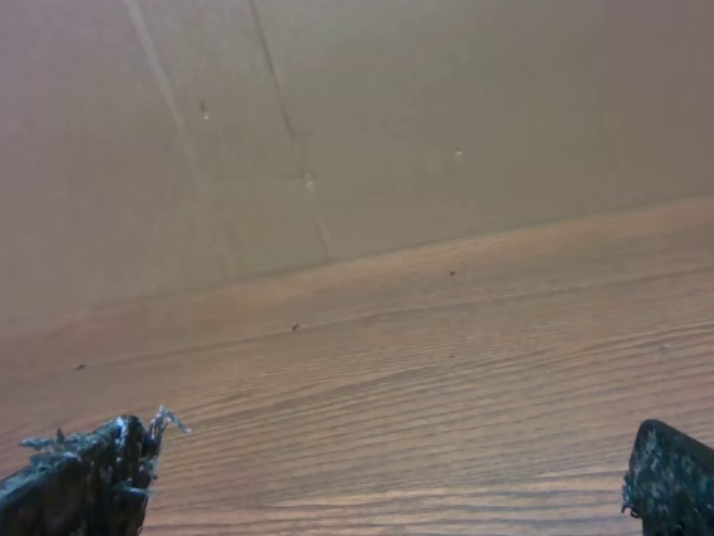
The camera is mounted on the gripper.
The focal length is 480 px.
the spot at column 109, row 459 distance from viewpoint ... 0.08 meters.
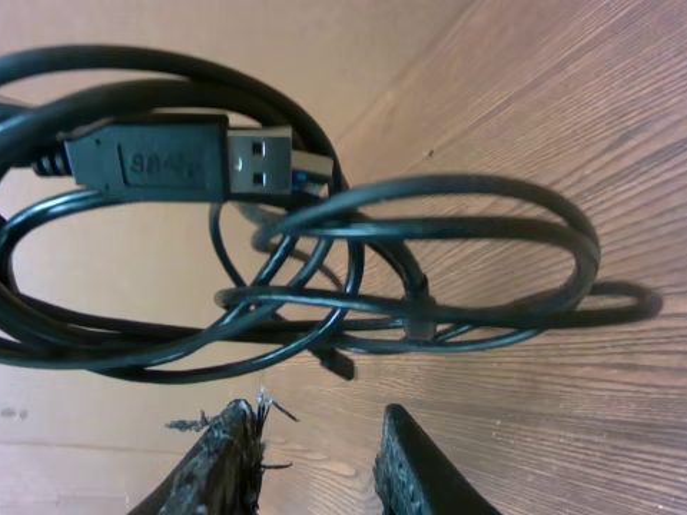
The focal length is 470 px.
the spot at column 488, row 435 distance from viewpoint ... 0.39 meters.
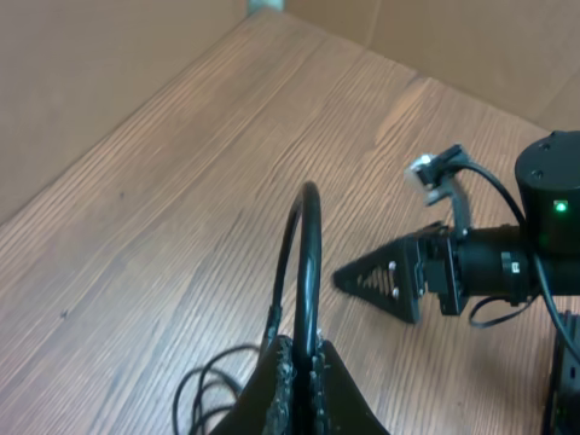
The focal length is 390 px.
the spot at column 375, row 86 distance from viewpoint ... 0.79 meters.
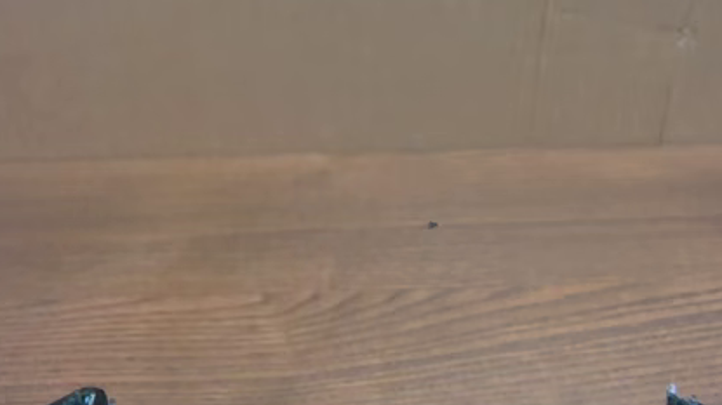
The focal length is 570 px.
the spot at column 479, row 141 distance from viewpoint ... 0.62 meters.
